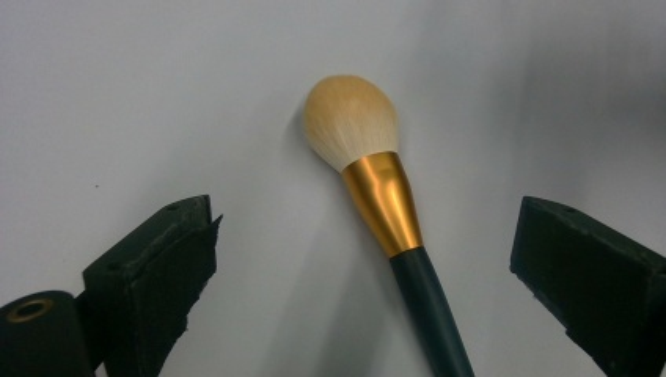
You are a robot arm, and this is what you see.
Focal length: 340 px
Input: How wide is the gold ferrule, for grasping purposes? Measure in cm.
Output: 2.3
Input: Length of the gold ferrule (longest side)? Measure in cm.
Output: 4.4
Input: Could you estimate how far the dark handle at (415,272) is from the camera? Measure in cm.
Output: 13.8
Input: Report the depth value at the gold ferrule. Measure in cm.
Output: 15.1
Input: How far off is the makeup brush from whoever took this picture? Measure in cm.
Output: 15.2
